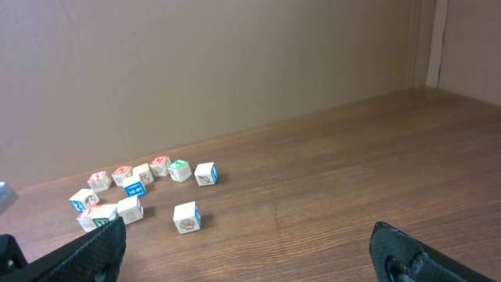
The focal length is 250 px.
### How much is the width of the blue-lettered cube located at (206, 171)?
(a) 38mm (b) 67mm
(a) 38mm

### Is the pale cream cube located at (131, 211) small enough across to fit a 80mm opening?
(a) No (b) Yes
(b) Yes

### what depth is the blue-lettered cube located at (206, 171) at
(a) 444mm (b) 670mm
(a) 444mm

